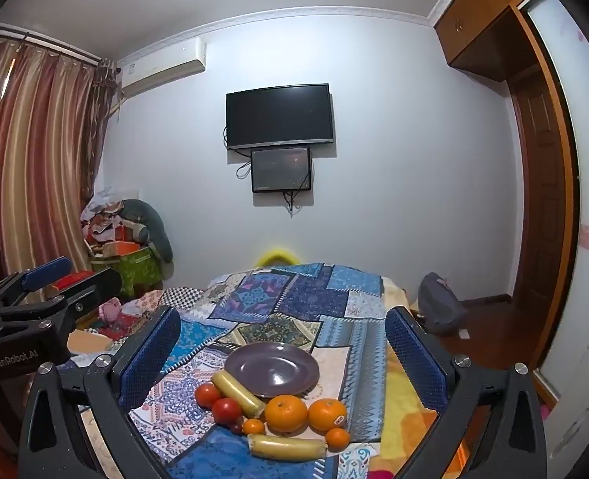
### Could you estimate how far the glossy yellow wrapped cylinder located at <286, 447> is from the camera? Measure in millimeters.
The camera is 240 mm from the glossy yellow wrapped cylinder located at <286, 447>.

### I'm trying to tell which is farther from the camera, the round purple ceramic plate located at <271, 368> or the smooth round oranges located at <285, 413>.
the round purple ceramic plate

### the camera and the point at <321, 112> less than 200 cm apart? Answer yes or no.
yes

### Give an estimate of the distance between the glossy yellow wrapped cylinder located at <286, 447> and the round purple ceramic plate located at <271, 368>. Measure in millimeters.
About 229 mm, straight-line.

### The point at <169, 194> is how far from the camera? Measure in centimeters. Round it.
Depth: 171 cm.

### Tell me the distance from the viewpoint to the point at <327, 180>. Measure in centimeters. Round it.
Roughly 159 cm.

